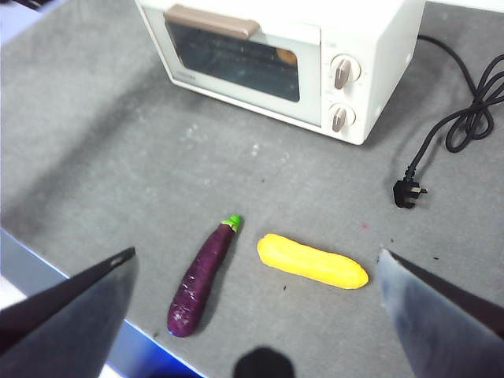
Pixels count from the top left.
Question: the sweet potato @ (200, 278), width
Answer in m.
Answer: 0.032 m.

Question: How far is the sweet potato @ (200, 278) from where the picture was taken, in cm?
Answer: 41.9 cm.

